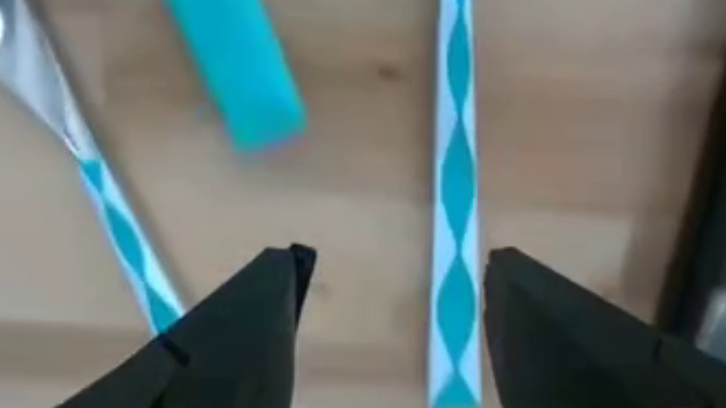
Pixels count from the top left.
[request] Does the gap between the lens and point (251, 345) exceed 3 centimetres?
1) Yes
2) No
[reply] 1
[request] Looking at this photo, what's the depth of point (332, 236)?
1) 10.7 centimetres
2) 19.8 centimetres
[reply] 2
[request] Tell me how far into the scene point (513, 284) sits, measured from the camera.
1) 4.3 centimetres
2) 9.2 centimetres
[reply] 2
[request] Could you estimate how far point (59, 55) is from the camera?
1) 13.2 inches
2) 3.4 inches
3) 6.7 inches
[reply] 3
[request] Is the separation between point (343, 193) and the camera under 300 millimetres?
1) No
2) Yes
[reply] 2
